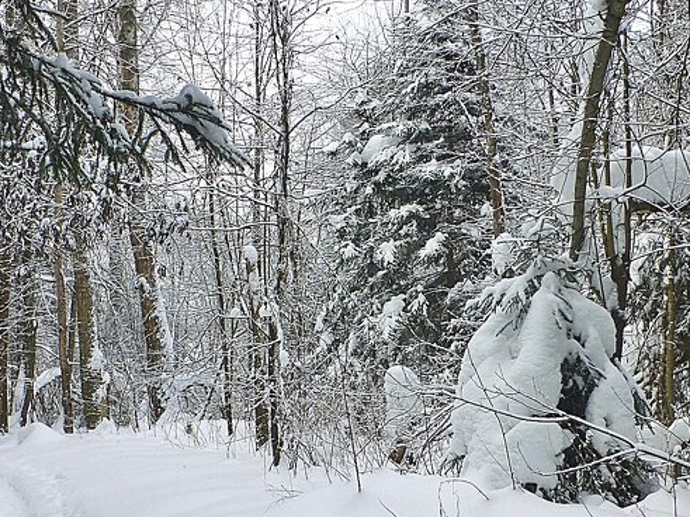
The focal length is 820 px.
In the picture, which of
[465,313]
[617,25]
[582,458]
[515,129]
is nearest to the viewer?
[617,25]

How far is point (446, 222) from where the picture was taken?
13.1m

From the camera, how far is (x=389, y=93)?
44.2ft

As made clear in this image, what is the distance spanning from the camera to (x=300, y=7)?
34.6ft

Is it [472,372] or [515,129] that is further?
[515,129]

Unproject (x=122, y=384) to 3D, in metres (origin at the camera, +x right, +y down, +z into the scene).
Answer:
(-5.88, 3.37, 23.06)

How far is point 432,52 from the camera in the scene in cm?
1023

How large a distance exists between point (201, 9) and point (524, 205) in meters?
8.86

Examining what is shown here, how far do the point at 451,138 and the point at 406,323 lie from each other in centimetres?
308

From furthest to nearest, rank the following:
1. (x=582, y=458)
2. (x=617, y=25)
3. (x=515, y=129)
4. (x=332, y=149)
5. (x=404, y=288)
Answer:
(x=332, y=149) → (x=404, y=288) → (x=515, y=129) → (x=582, y=458) → (x=617, y=25)

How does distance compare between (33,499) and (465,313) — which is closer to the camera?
(465,313)

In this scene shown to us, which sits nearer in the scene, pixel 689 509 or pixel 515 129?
pixel 689 509

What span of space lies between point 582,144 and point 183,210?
9.34m

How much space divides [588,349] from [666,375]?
1323 millimetres

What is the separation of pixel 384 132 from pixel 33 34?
9.30 meters

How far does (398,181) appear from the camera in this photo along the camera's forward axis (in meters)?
13.4

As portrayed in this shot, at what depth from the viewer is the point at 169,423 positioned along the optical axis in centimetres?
1728

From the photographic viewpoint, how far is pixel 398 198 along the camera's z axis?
13549 millimetres

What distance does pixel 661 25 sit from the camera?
6719 millimetres

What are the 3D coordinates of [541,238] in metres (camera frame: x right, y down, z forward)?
(1.21, -0.13, 4.92)

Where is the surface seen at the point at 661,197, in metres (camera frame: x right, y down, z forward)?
(2.11, -0.41, 5.26)

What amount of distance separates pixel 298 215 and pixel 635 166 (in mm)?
8077

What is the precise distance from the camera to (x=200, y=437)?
14.0 m
